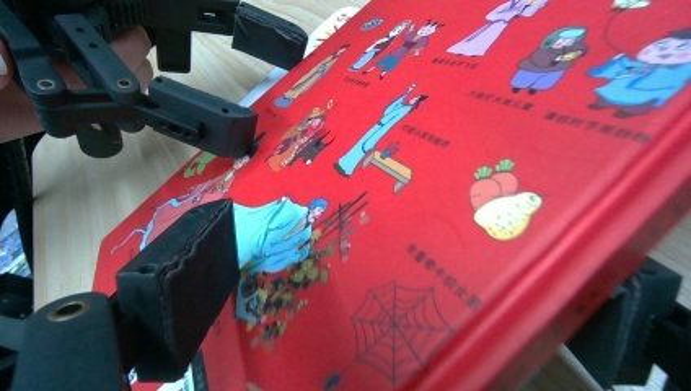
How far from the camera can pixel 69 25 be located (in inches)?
5.35

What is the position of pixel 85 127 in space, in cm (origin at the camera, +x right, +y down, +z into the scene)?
(-14.8, -3.9, 20.1)

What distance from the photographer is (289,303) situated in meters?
0.080

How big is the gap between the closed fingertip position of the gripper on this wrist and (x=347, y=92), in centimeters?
4.9

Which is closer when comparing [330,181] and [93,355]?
[93,355]

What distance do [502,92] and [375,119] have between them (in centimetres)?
3.5

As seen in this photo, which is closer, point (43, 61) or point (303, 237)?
point (303, 237)

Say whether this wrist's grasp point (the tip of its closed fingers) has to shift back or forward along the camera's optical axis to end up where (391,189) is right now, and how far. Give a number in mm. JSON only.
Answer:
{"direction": "back", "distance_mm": 29}

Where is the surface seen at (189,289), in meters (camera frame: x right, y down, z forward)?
(-0.030, 0.018, 0.069)

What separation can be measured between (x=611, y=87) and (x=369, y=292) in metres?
0.061

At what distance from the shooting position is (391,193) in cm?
8.2

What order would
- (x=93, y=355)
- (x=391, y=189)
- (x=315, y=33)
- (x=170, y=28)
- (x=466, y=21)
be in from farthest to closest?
(x=315, y=33) → (x=170, y=28) → (x=466, y=21) → (x=391, y=189) → (x=93, y=355)

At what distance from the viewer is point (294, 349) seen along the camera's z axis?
7.3cm

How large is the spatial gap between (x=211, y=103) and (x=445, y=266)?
0.108 meters

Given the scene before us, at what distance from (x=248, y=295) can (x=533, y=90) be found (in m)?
0.083

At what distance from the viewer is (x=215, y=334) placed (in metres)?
0.088

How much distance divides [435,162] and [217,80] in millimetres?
227

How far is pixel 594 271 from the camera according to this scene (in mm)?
54

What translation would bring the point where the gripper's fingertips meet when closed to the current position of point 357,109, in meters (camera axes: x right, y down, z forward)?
(-0.004, -0.036, 0.001)

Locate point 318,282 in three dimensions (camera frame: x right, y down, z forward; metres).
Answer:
(-0.006, 0.019, 0.079)

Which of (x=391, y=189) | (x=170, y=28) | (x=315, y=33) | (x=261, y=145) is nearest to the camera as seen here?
(x=391, y=189)

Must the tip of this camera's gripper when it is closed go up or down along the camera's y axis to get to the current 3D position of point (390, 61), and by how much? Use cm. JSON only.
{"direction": "up", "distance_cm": 5.7}

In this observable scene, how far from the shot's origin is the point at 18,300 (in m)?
1.150

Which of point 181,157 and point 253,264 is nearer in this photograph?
point 253,264

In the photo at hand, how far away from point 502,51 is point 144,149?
0.797 ft

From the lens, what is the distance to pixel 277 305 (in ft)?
0.269

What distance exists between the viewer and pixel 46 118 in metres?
0.119
